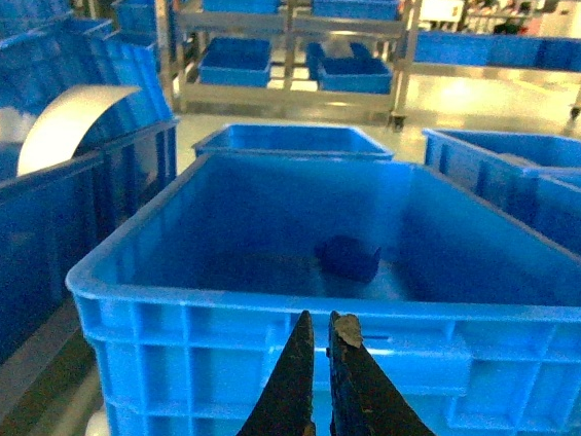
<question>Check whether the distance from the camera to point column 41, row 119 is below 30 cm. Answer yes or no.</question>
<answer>no</answer>
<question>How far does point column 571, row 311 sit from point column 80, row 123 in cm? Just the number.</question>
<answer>54.5</answer>
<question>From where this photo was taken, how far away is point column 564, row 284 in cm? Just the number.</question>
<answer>28.3</answer>
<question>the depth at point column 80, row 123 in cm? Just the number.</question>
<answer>52.9</answer>
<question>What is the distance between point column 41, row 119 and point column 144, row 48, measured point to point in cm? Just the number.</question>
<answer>39.1</answer>
